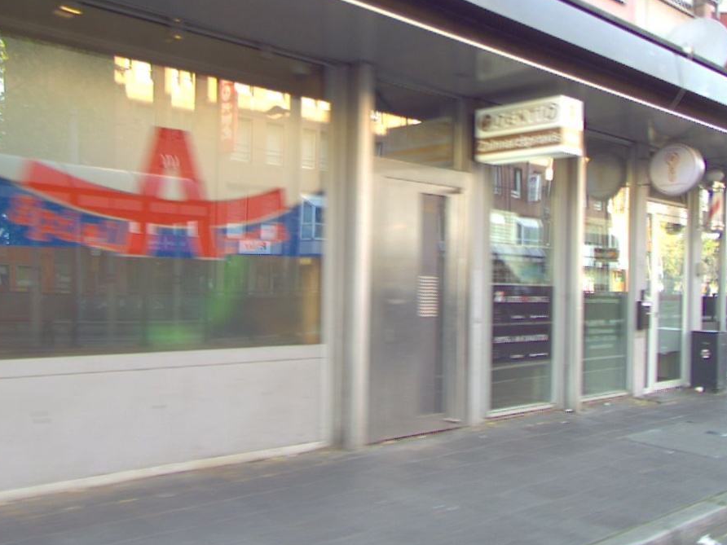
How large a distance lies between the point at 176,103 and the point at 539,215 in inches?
189

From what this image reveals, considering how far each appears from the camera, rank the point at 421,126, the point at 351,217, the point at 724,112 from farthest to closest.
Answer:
the point at 724,112
the point at 421,126
the point at 351,217

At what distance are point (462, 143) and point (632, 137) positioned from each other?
10.8 ft

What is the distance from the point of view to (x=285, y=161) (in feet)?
20.6

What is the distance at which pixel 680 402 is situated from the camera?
9.64 metres

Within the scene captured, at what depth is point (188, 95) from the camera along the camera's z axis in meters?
5.43

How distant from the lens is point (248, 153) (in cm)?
584

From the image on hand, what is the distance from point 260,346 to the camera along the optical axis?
19.2ft

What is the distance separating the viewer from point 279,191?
658 cm

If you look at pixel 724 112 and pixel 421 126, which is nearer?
pixel 421 126

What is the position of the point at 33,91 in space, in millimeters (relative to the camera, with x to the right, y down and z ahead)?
(-1932, -1023, 4590)

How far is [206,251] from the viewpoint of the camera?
5.56 metres

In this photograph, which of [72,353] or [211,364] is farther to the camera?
[211,364]

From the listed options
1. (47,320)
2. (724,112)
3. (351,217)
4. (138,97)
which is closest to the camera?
(47,320)

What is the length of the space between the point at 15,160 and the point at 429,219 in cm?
364

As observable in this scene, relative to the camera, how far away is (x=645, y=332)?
10.1m

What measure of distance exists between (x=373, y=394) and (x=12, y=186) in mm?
3312

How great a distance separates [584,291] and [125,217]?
17.6 ft

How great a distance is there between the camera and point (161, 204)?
529 centimetres

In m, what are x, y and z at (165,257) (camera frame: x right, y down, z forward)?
(-1.32, -0.10, 5.29)

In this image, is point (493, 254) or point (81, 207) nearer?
point (81, 207)

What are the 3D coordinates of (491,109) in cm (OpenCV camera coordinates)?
(113, -140, 746)

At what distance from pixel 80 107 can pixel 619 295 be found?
7161 mm
